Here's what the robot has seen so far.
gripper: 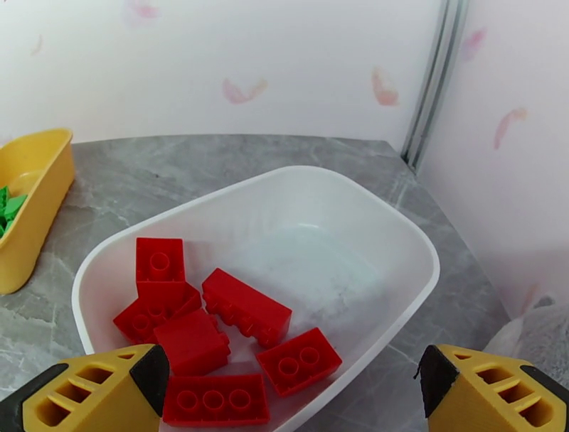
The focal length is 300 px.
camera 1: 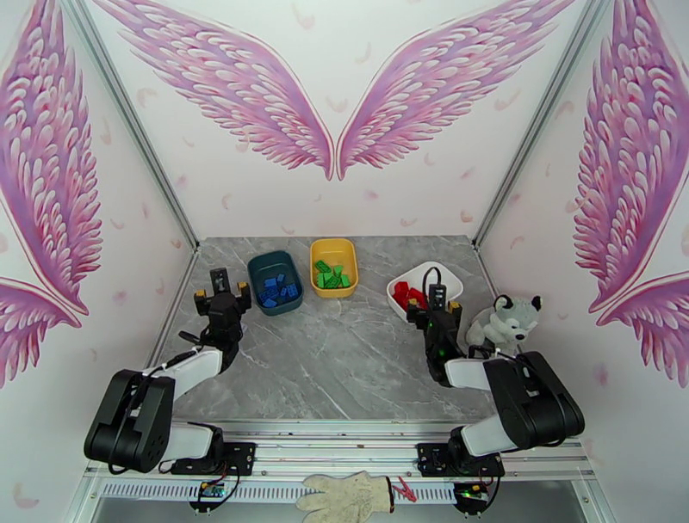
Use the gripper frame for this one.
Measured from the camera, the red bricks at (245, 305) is 8 in away.
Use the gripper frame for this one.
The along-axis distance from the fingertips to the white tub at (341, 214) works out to 8 in.
